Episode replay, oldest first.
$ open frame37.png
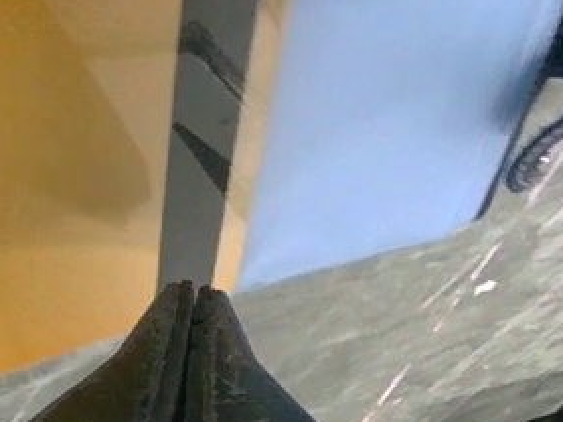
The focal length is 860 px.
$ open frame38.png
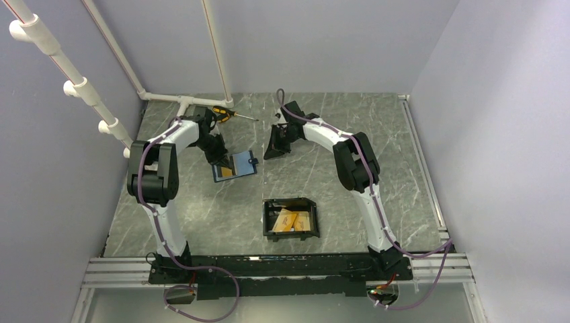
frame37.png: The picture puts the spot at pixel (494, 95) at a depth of seventeen centimetres.
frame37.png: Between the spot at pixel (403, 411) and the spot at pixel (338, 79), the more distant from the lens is the spot at pixel (403, 411).
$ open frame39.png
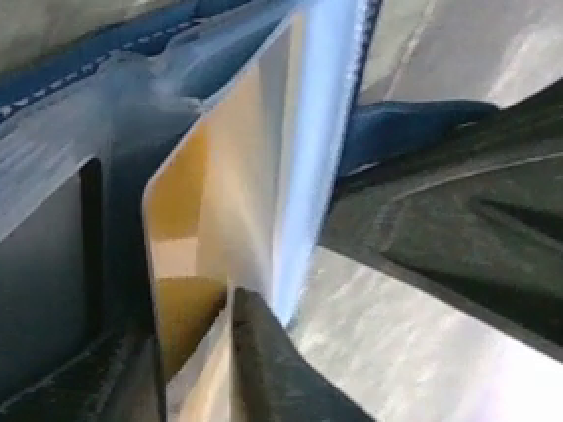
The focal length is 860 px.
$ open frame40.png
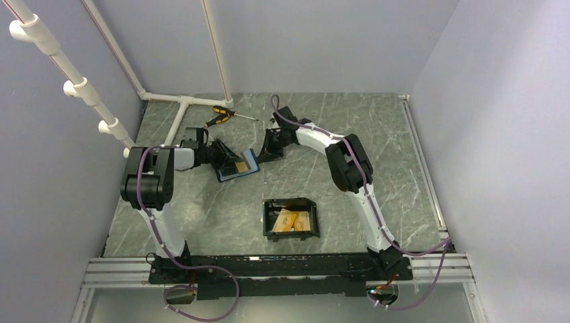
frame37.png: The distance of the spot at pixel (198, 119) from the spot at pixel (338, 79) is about three centimetres.
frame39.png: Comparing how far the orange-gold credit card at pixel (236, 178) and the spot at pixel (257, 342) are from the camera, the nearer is the spot at pixel (257, 342).
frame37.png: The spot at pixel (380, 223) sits nineteen centimetres from the camera.
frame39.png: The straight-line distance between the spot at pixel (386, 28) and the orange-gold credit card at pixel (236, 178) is six centimetres.
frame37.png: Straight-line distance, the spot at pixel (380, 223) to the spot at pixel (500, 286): nine centimetres.
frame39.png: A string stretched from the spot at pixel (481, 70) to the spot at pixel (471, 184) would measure eight centimetres.
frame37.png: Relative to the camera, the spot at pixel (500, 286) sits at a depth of twenty-six centimetres.
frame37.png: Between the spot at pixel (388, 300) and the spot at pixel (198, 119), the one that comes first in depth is the spot at pixel (198, 119).
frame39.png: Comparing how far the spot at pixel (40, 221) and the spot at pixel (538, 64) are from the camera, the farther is the spot at pixel (538, 64).
